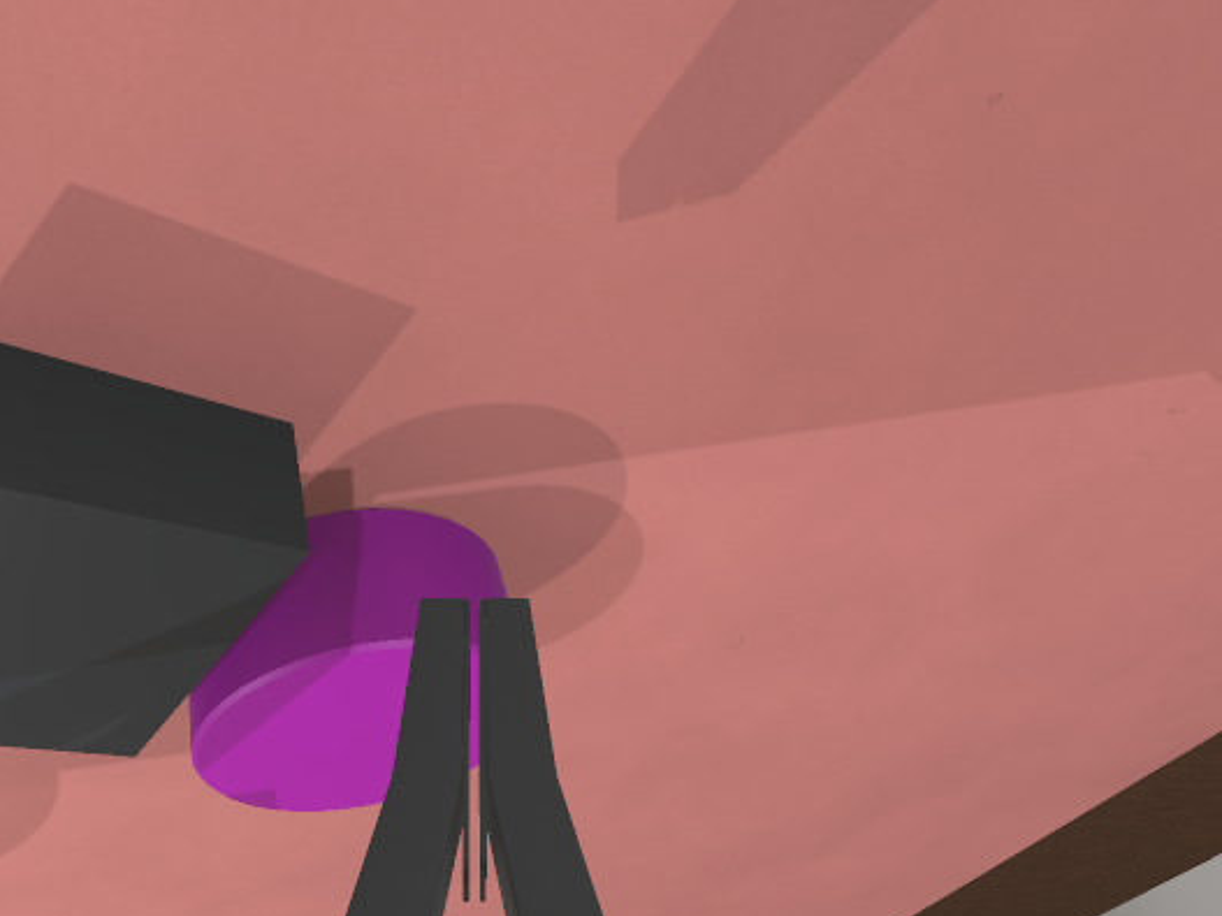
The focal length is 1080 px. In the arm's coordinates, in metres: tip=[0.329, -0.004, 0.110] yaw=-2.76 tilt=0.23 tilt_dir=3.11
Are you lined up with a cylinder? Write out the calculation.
Cylinder: pixel (335, 662)
Going straight down, the gripper lands at: (418, 393)
Gap right in the image: about -0.017 m
Gap up in the image: about -0.026 m
Image right, in the arm's axes = (cos(yaw), sin(yaw)) = (cos(-2.76), sin(-2.76)) = (-0.928, -0.372)
Image up, in the arm's axes = (-sin(yaw), cos(yaw)) = (0.372, -0.928)
Move = gap right * image right + gap up * image up = -0.017 * (-0.928, -0.372) + (-0.026) * (0.372, -0.928) = (0.006, 0.030) m
Goal = tip + move = (0.329, -0.004) + (0.006, 0.030) = (0.335, 0.026) m
Distance to move = sqrt(0.006^2 + 0.030^2) = 0.031 m
Lined up (within 0.02 m)? 0.031 >= 0.02, so no
